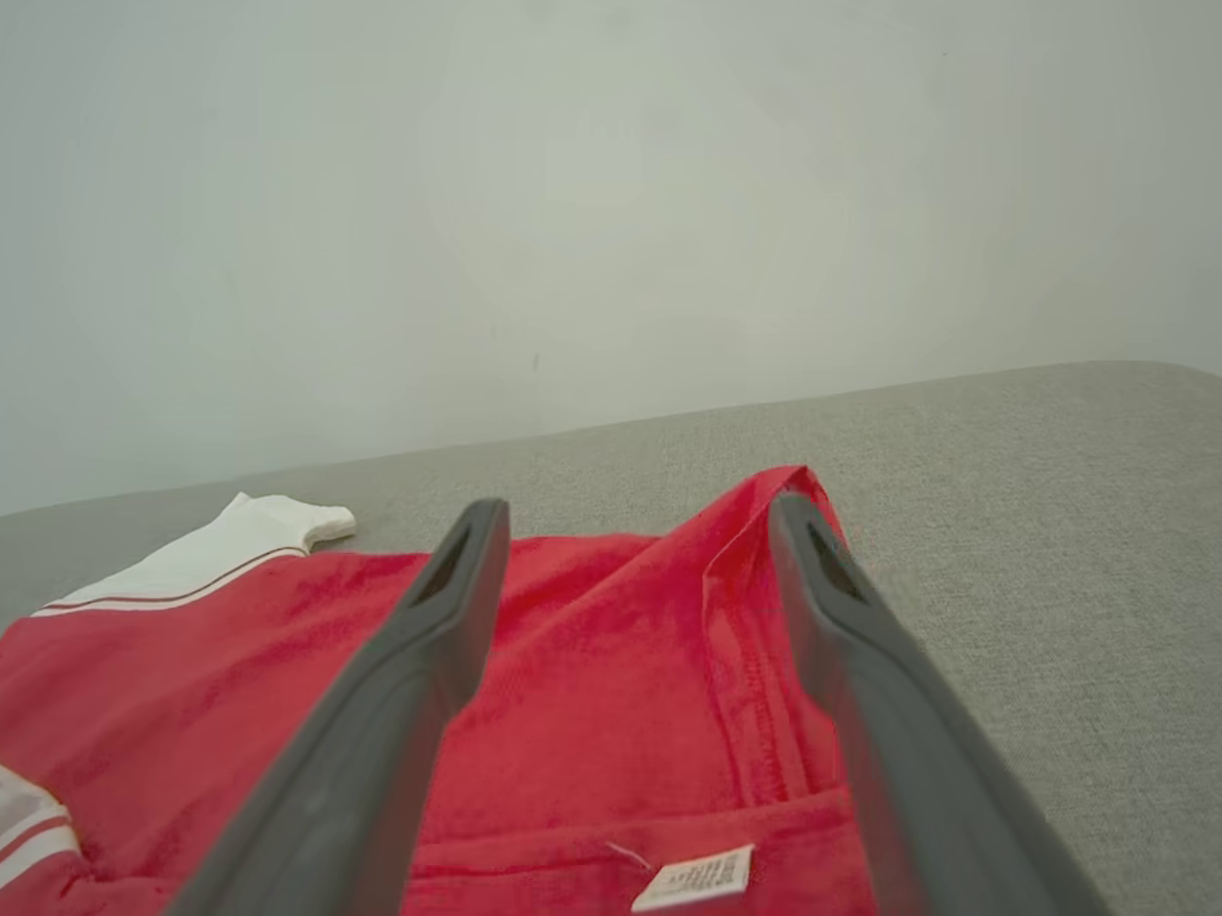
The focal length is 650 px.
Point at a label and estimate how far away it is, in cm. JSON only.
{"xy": [705, 877], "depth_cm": 16.0}
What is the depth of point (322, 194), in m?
0.567
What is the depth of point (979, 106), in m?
0.513
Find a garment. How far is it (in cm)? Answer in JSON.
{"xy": [640, 753], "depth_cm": 21.3}
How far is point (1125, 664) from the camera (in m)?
0.218
